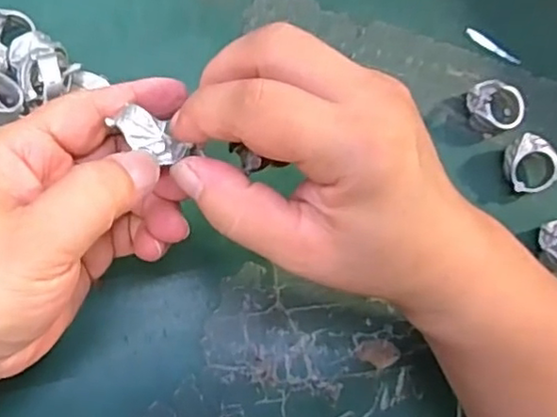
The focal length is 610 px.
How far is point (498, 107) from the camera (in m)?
0.304
